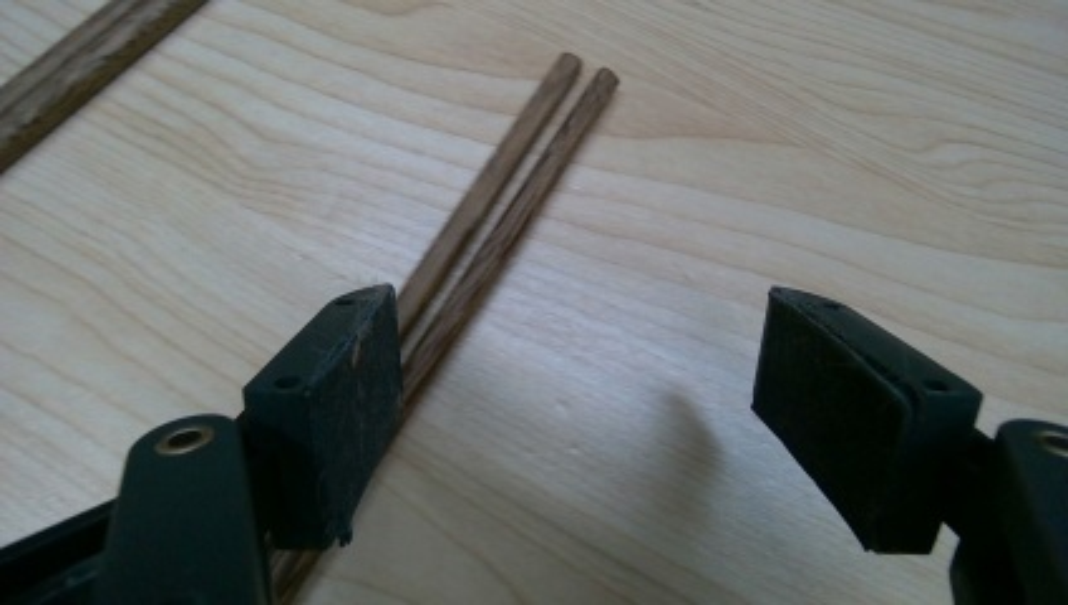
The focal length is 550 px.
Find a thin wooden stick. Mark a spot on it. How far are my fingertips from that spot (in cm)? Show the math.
Where the fingertips would meet: at (576, 334), depth: about 11.2 cm
Thin wooden stick: at (46, 94), depth: about 13.0 cm
Forward = object depth - fingertip depth = 13.0 - 11.2 = 1.8 cm
Right of the fingertips: about -12.5 cm
Down from the fingertips: about -5.6 cm
Distance = sqrt(forward^2 + right^2 + down^2) = sqrt(1.8^2 + (-12.5)^2 + (-5.6)^2) = 13.8 cm
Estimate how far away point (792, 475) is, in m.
0.112
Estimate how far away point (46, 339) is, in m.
0.111
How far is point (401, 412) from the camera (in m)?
0.111
